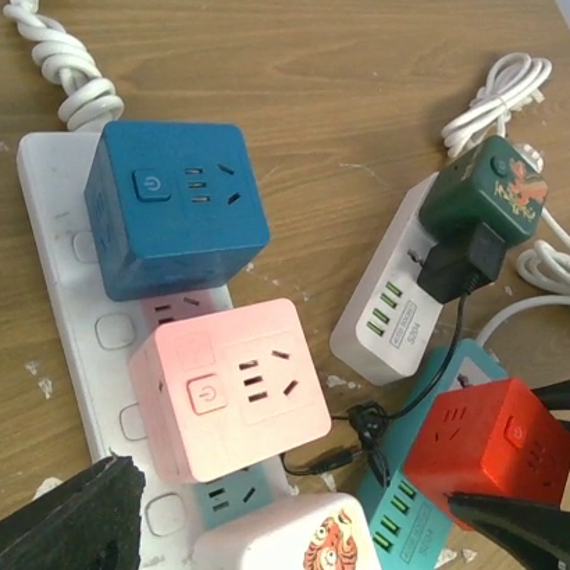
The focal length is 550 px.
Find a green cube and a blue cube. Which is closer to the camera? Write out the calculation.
Green cube: at (490, 185), depth ≈ 33.0 cm
Blue cube: at (171, 195), depth ≈ 21.8 cm
Depths: 21.8 < 33.0
Closer to the camera: blue cube
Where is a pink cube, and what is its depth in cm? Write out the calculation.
Pixel: (227, 387)
Endpoints: (204, 316), (249, 463)
Size in pixels = √((249 − 204)² + (463 − 316)²) = 154 px
Real size ≈ 5.8 cm
Distance = focal length × real size / size in pixels = 550 × 5.8 / 154 = 20.7 cm
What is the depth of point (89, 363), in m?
0.24
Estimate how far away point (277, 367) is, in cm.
21.6
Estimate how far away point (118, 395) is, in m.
0.24
